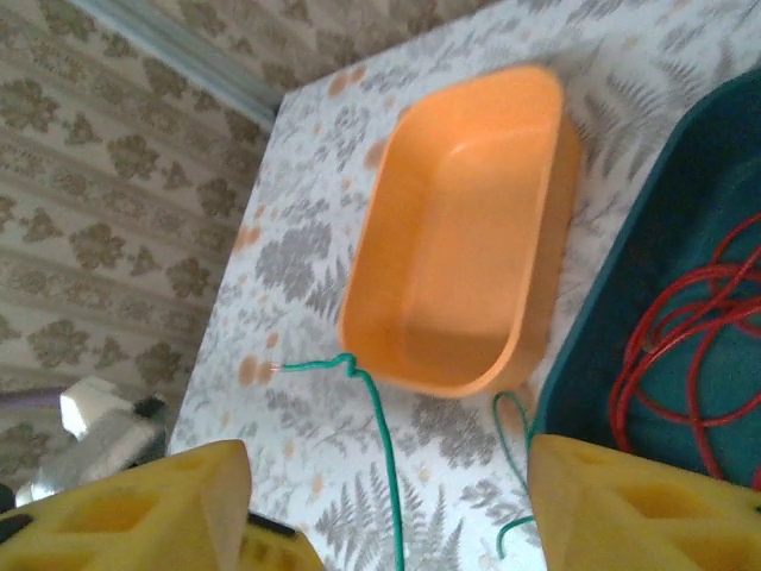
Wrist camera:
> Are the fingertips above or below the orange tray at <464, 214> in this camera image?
below
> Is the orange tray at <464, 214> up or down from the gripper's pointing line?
down
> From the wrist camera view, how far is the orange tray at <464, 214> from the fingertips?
33.8 cm
